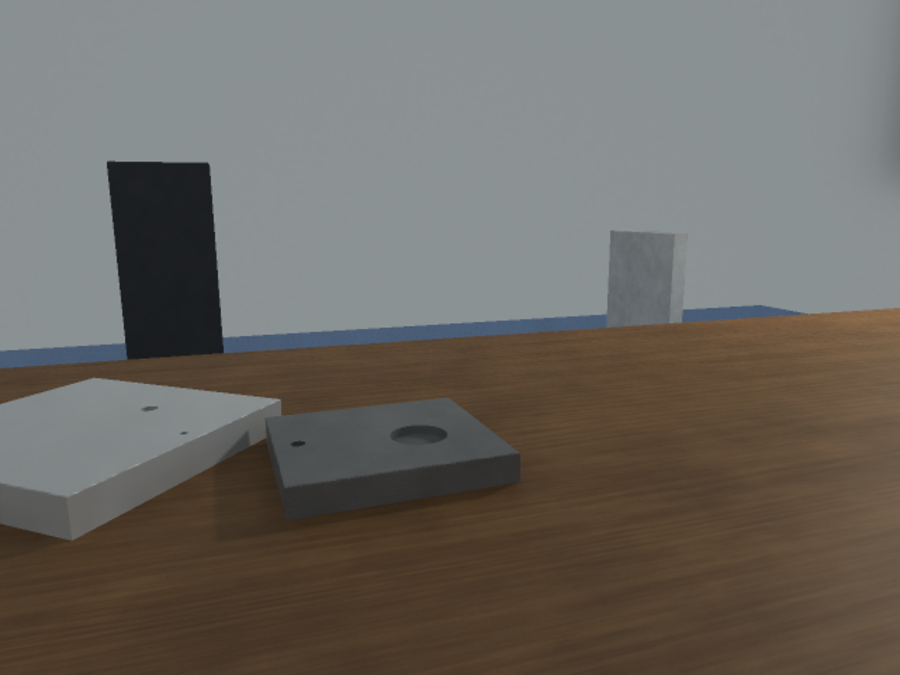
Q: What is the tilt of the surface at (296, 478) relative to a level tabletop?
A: 2°
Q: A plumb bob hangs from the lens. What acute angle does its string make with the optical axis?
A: 79°
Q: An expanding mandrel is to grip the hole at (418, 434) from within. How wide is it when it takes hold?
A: 0.03 m
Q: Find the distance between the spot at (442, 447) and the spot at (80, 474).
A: 0.17 m
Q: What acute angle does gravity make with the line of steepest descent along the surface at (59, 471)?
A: 90°
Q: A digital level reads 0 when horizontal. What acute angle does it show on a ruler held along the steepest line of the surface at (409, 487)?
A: 90°
